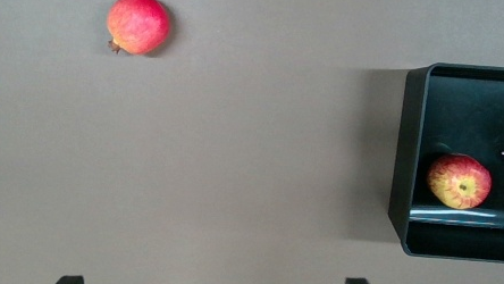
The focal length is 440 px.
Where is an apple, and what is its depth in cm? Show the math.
Location: (459, 180)
Edges: (435, 159), (482, 201)
Size in pixels = √((482 - 435)² + (201 - 159)²) = 63 px
Real size ≈ 7.9 cm
Depth = focal length × real size / size in pixels = 440 × 7.9 / 63 = 55.2 cm
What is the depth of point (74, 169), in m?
0.67
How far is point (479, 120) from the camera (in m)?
0.62
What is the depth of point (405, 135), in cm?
59.2
